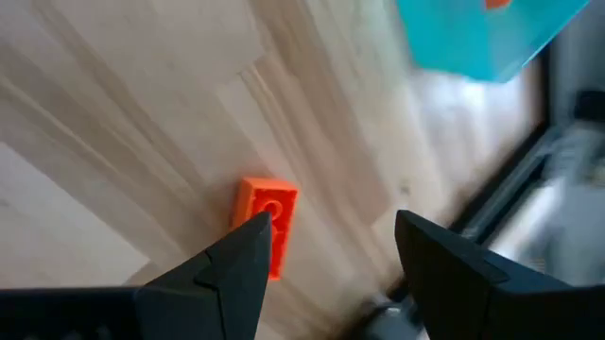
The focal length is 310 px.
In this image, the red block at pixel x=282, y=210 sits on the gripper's left.
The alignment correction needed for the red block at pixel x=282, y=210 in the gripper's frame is 2.7 centimetres to the left and 3.5 centimetres down.
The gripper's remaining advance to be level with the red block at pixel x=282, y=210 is 7.6 centimetres.
